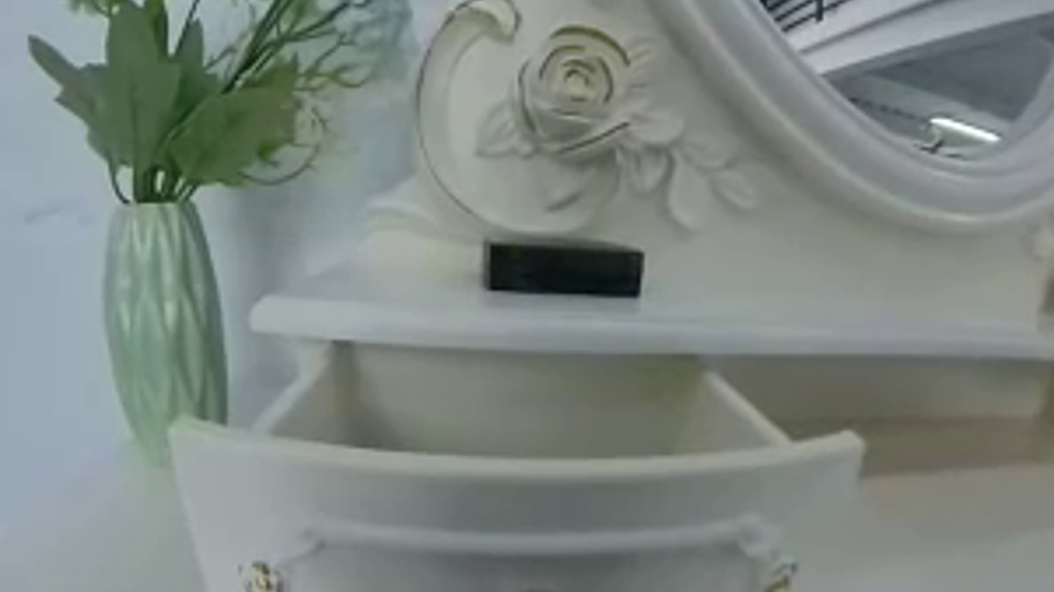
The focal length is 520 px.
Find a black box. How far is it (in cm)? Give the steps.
Position in the image: (558, 271)
Edge pixels: (484, 266), (641, 273)
Span in the image = √((641 − 484)² + (273 − 266)²) = 157 px
True span ≈ 6.3 cm
Depth = focal length × true span / span in the image = 520 × 6.3 / 157 = 20.9 cm
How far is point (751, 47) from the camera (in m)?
0.256
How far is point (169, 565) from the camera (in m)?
0.166
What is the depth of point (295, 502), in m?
0.107
